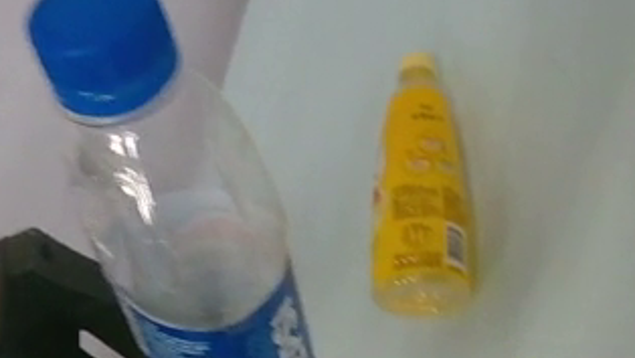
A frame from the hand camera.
1. To fill a windowsill from end to end, which would you need a smaller number of, the blue cap located at (98, 29) or the yellow bottle located at (421, 251)?
[1] the blue cap
[2] the yellow bottle
[2]
2. If a gripper carried one of them right in front of its camera, which would leave more of the scene visible, the blue cap located at (98, 29) or the yellow bottle located at (421, 251)?
[1] the blue cap
[2] the yellow bottle
[1]
3. A vertical line starts at the photo's centre and slides sideways. To reach a side edge without ever crossing the blue cap located at (98, 29), which way should it slide, right or left?
[1] right
[2] left
[1]
4. If a tape measure were stretched from the blue cap located at (98, 29) to the yellow bottle located at (421, 251), which way would it unroll in the image, right or left?
[1] left
[2] right
[2]
5. If a robot cleared objects in order of distance from the camera, nearest first, would the yellow bottle located at (421, 251) be cleared before the blue cap located at (98, 29)?
[1] no
[2] yes
[1]
